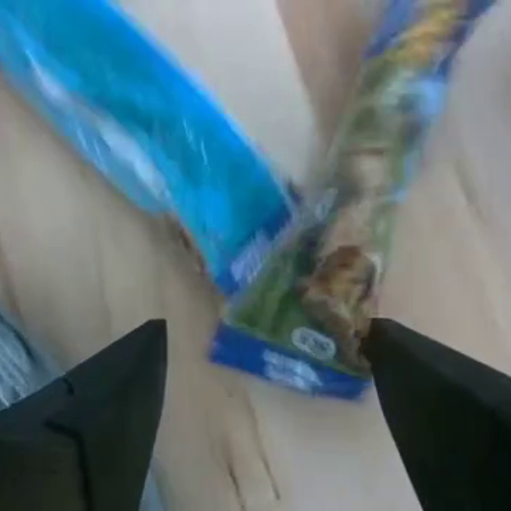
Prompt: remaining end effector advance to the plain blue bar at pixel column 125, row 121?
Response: Looks like 2.2 cm.

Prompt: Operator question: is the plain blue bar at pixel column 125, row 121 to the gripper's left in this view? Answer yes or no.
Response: Yes

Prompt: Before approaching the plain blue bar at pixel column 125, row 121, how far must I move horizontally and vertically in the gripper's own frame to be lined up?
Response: You'd move 3.5 cm to the left and 4.8 cm up.

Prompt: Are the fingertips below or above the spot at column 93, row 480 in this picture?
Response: In the picture, the fingertips are above the spot at column 93, row 480.

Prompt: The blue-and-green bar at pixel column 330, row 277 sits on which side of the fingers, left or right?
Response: Right, I think.

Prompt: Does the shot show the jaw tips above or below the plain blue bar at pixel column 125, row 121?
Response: In the shot, the jaw tips are below the plain blue bar at pixel column 125, row 121.

